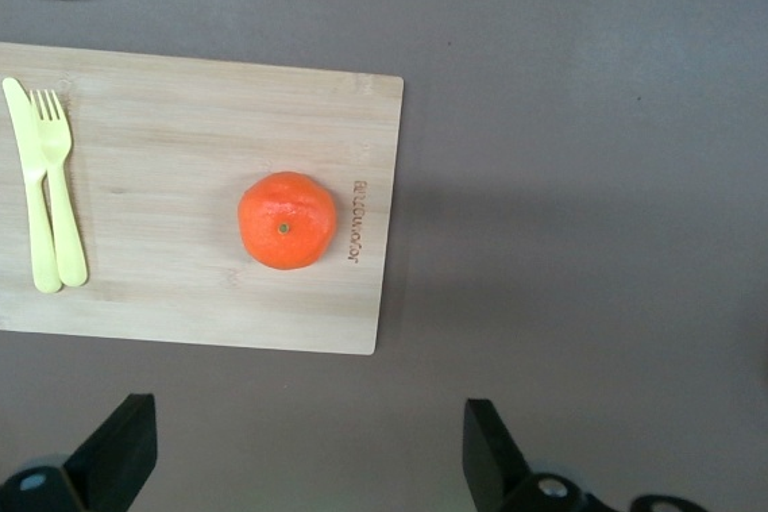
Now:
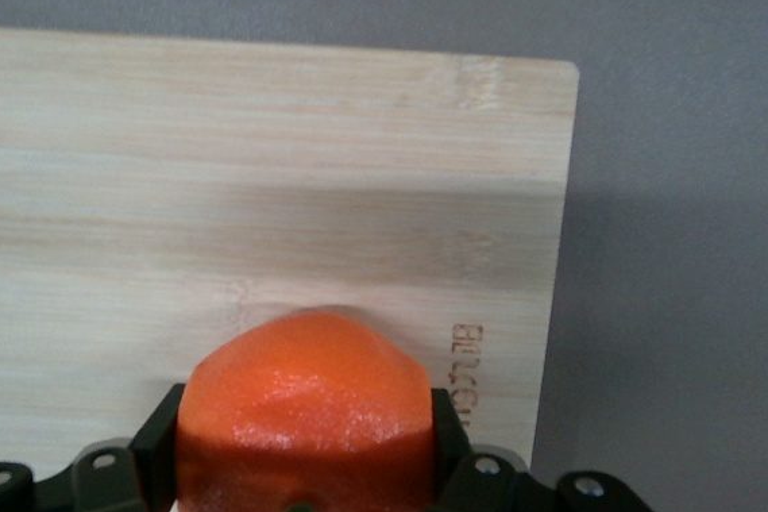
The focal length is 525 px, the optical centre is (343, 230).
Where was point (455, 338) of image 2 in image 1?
[355, 186]
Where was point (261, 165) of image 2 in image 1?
[279, 114]
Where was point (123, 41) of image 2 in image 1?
[226, 63]
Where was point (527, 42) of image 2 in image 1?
[387, 66]
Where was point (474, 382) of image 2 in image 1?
[363, 205]
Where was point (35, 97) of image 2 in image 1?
[190, 84]
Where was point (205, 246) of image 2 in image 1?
[256, 146]
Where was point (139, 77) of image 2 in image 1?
[232, 78]
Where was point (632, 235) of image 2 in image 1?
[431, 148]
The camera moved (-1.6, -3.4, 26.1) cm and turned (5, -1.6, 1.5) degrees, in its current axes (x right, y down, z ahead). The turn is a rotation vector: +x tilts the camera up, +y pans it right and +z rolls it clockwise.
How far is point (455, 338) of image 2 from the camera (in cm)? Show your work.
In image 1: (355, 186)
Lens distortion: small
Corrected for the turn = (355, 186) rotated by (-5, 1.6, -1.5) degrees = (369, 231)
Shift in y = 231 - 338 = -107 px
Pixels from centre = 231 - 230 = 1 px
Depth = (focal length · move down - pixels from centre · move ahead) / shift = (525 · (-3.4) - 1 · 26.1) / (-107) = (-1785 - 26.1) / (-107) = -1811.1 / (-107) = 16.9 cm
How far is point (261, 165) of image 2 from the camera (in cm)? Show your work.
In image 1: (279, 114)
Lens distortion: small
Corrected for the turn = (279, 114) rotated by (-5, 1.6, -1.5) degrees = (292, 163)
Shift in x = 292 - 261 = 31 px
Pixels from centre = 292 - 343 = -51 px
Depth = (focal length · move right - pixels from centre · move ahead) / shift = (525 · (-1.6) - (-51) · 26.1) / 31 = (-840 - (-1331.1)) / 31 = 491.1 / 31 = 15.8 cm
